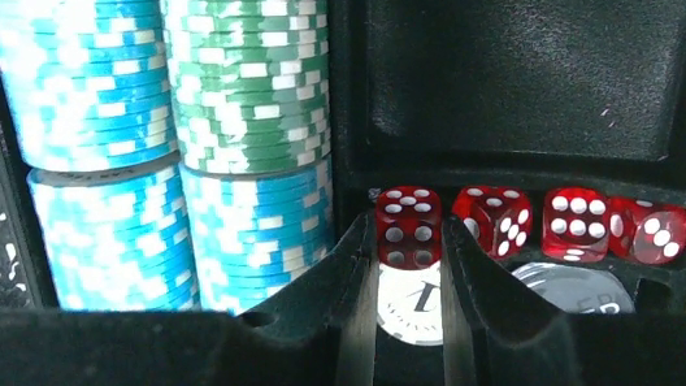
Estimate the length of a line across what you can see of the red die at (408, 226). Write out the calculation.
Actual size ≈ 2.3 cm
Edge pixels: (408, 186), (408, 269)
Apparent size = 269 - 186 = 83 px
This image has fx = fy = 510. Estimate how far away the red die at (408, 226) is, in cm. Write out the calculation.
Depth = focal length * actual size / apparent size = 510 * 2.3 / 83 = 14.1 cm
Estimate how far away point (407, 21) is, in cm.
14.4
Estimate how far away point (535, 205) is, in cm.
15.1
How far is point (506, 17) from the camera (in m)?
0.14
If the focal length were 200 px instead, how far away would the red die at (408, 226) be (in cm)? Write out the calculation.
Depth = focal length * actual size / apparent size = 200 * 2.3 / 83 = 5.5 cm
